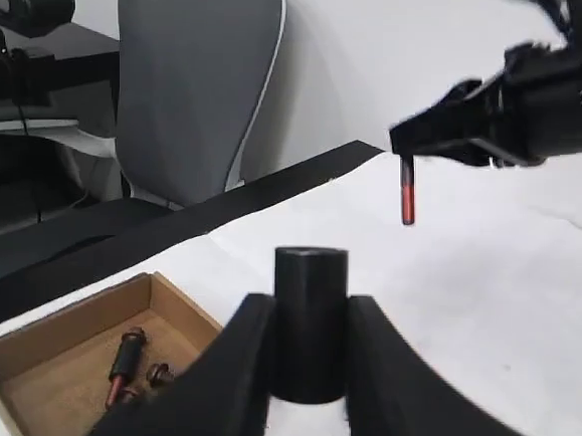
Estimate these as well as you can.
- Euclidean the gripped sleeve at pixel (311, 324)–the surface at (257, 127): 96 centimetres
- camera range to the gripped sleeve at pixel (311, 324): 11 centimetres
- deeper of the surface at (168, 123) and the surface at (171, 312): The surface at (168, 123)
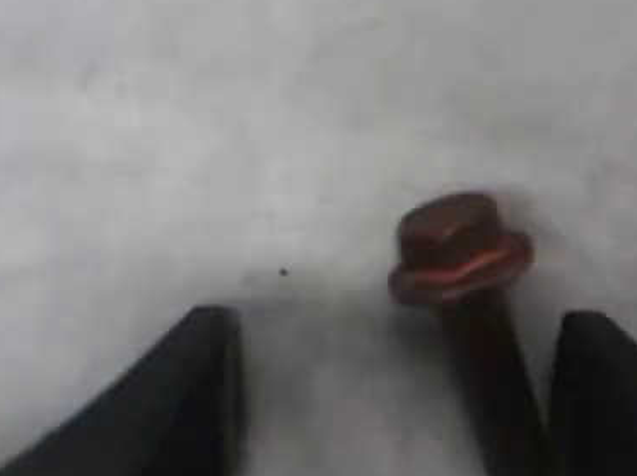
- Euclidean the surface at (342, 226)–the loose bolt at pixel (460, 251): 2 centimetres
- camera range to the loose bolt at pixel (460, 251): 11 centimetres
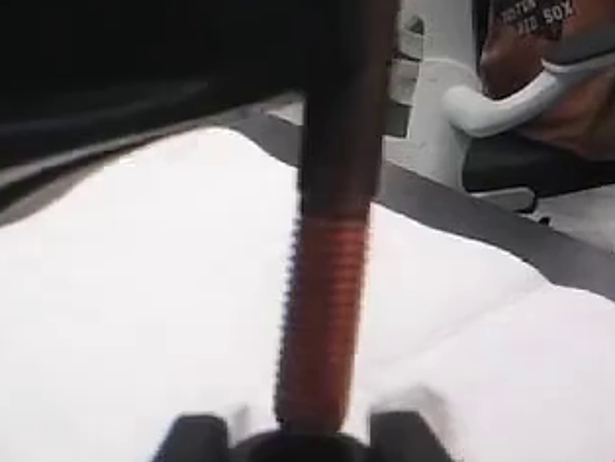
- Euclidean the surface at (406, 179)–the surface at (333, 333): 64 centimetres
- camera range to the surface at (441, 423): 47 centimetres
